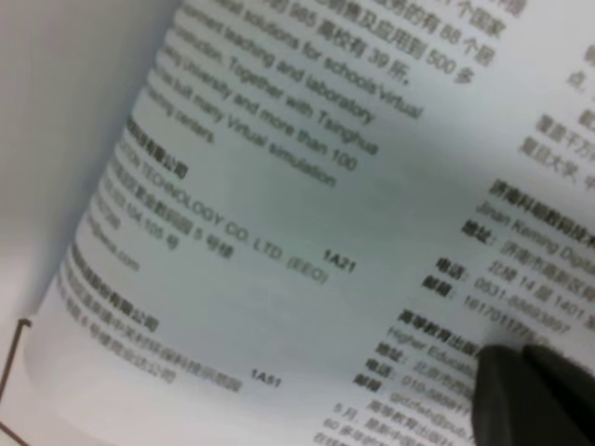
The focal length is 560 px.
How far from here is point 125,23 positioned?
0.151 m

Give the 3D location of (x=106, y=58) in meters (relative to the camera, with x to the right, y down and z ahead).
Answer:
(-0.049, -0.049, 0.155)

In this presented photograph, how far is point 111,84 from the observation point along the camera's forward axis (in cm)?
15.5

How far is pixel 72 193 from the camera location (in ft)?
0.541

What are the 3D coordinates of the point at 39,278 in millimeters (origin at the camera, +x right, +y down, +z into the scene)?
(-76, 12, 175)

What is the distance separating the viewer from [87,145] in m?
0.160

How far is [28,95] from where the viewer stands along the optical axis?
6.52 inches

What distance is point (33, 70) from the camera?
16.4 cm

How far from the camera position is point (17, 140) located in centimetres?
16.9

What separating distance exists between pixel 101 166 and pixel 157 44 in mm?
37

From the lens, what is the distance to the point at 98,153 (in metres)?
0.160

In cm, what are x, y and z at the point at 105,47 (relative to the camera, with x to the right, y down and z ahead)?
(-4.9, -5.2, 15.4)

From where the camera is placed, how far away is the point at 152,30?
0.148m
